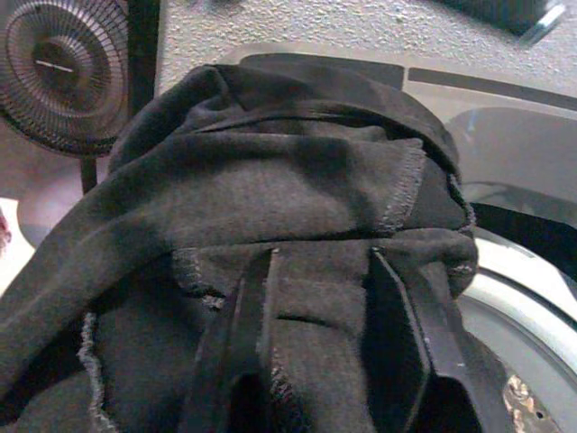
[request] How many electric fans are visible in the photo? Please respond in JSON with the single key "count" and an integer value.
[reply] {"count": 1}
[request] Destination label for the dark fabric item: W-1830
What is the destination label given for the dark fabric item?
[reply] The destination label for the dark fabric item is W-1830.
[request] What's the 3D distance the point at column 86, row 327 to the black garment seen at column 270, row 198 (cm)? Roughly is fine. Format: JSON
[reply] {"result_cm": 7}
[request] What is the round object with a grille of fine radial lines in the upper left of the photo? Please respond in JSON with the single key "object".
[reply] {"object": "fan"}
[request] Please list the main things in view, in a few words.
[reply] Dark garment, fan, gripper fingers, textured wall
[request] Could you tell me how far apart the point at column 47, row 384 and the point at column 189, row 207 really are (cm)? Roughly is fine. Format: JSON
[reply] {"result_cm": 7}
